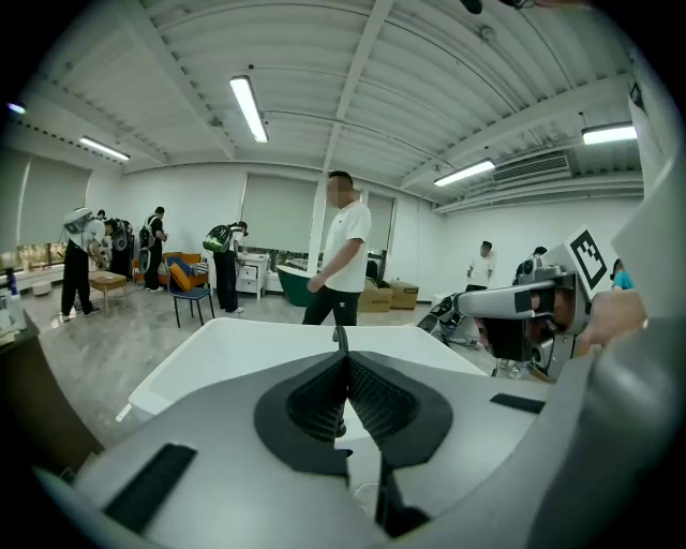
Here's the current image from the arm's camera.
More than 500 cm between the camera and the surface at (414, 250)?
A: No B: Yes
A
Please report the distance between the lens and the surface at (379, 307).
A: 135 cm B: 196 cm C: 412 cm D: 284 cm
D
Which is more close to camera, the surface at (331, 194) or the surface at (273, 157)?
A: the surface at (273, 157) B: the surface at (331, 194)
B
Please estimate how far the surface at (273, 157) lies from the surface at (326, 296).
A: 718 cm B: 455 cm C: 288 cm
C
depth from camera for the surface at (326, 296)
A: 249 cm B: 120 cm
B
